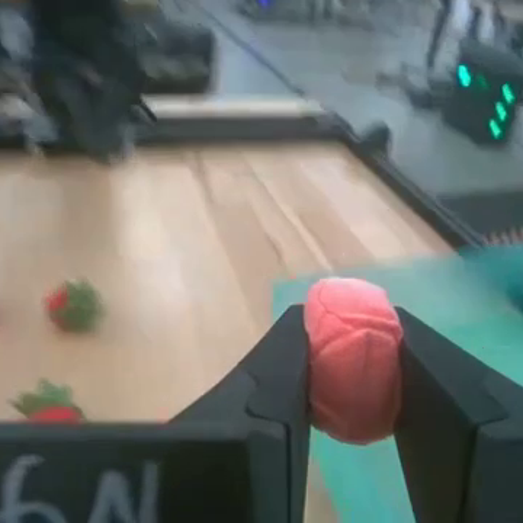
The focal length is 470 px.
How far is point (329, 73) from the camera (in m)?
4.109
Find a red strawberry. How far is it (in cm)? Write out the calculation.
Pixel: (71, 304)
Edges: (73, 282), (73, 330)
Apparent span = 330 - 282 = 48 px
Real span ≈ 3.5 cm
Distance from the camera = focal length × real span / apparent span = 470 × 3.5 / 48 = 34.3 cm
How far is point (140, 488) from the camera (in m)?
0.036
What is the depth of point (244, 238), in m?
0.477
